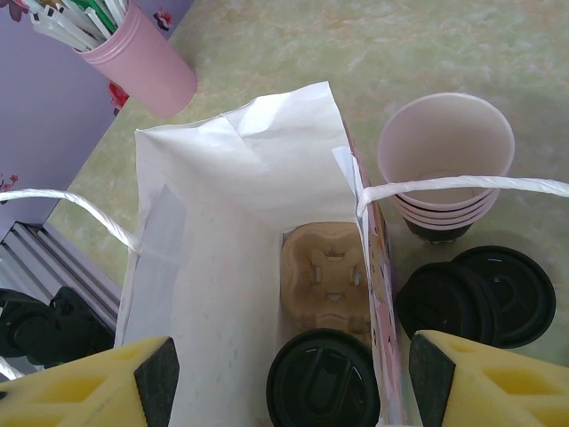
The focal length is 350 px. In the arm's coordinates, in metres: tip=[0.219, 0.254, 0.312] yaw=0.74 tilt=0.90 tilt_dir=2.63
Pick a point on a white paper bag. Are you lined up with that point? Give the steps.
White paper bag: at (228, 181)
Where the gripper would land if lowered straight down: (402, 356)
Gap right in the picture ≈ -0.084 m
Gap up in the picture ≈ 0.117 m
Picture right, in the arm's axes = (cos(yaw), sin(yaw)) = (cos(0.74), sin(0.74)) = (0.738, 0.674)
Picture up, in the arm's axes = (-sin(yaw), cos(yaw)) = (-0.674, 0.738)
Move = gap right * picture right + gap up * picture up = -0.084 * (0.738, 0.674) + 0.117 * (-0.674, 0.738) = (-0.141, 0.030) m
Target = tip + move = (0.219, 0.254) + (-0.141, 0.030) = (0.078, 0.284) m
Length of the move = sqrt((-0.141)^2 + 0.030^2) = 0.144 m
Lined up (within 0.02 m)? 0.144 >= 0.02, so no
